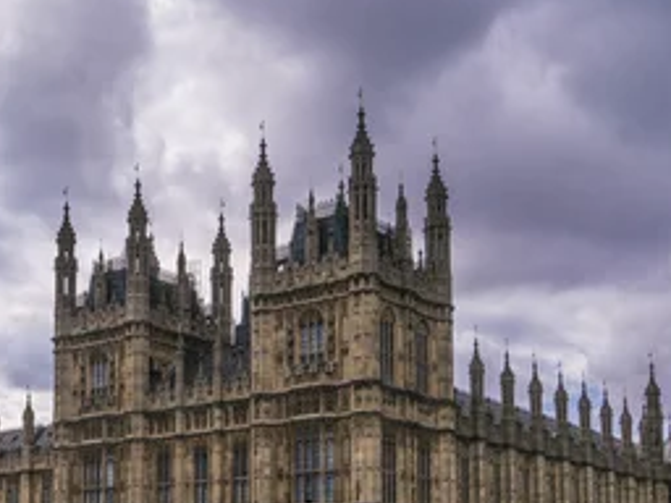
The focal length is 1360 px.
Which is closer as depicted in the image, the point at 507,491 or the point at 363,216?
the point at 363,216

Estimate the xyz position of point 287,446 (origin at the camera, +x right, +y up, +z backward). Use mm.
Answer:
(-2443, -9873, -68428)

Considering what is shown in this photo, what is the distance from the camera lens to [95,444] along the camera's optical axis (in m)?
76.7

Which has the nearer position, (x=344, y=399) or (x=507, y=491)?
(x=344, y=399)

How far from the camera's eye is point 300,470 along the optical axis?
6798 centimetres

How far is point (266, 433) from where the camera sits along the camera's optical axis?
68.8m

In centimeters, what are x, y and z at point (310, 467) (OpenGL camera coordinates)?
(-124, -1078, -6761)

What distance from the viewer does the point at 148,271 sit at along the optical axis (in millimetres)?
77082

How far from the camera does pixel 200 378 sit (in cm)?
7320

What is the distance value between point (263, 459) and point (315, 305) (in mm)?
8271

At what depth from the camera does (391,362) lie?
6876 centimetres

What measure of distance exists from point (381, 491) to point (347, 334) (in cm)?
779

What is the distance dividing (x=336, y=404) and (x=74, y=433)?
749 inches

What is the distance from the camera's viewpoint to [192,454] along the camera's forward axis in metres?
72.4

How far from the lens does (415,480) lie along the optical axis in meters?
69.2

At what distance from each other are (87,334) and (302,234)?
14854 mm

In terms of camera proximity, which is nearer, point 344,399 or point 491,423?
point 344,399

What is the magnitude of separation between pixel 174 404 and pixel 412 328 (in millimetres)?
13654

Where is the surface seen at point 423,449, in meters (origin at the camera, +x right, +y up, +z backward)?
(4.49, -10.24, -70.81)

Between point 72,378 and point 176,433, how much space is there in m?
9.15

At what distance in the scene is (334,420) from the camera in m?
66.9
